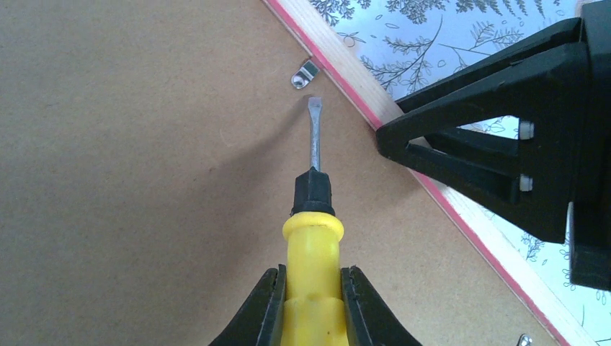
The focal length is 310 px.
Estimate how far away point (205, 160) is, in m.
0.136
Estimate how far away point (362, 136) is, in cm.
15.4
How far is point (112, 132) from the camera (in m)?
0.122
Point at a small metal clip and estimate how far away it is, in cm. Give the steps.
Position in the image: (308, 71)
Edges: (293, 86), (315, 64)
Size in pixels = √((315 - 293)² + (86 - 64)²) = 31 px
Actual size ≈ 1.6 cm
Distance = focal length × actual size / size in pixels = 310 × 1.6 / 31 = 16.0 cm
